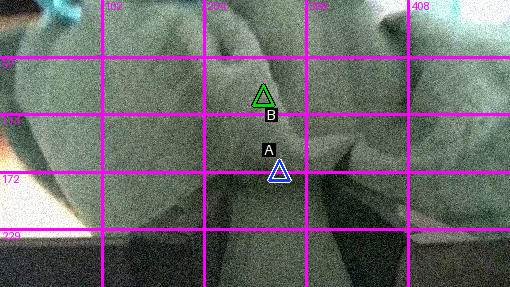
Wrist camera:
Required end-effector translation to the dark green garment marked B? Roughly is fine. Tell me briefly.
I'd say 1 cm to the left, 4 cm up and 1 cm back.
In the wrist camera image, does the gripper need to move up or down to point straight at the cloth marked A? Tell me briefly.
Up, toward the cloth marked A.
